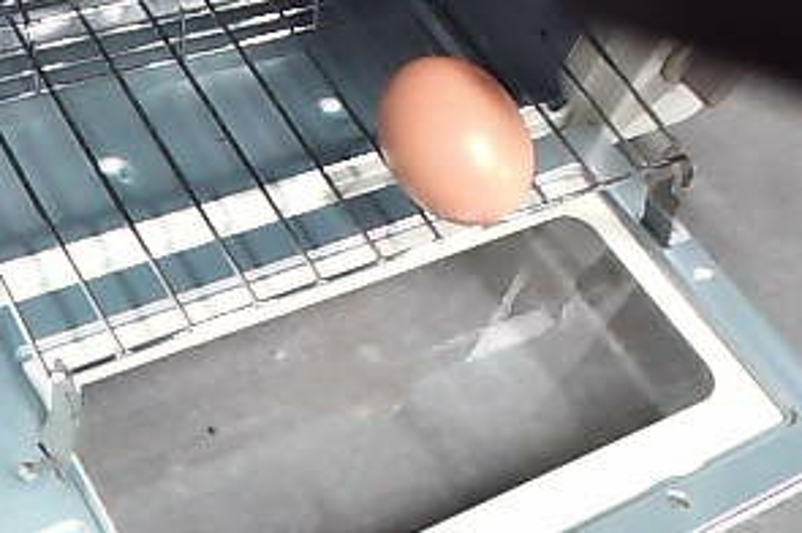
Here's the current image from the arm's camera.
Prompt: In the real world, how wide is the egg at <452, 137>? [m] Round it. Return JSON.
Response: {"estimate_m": 0.04}

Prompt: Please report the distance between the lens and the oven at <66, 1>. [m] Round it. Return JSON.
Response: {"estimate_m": 0.51}

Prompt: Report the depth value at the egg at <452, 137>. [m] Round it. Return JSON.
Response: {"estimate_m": 0.41}

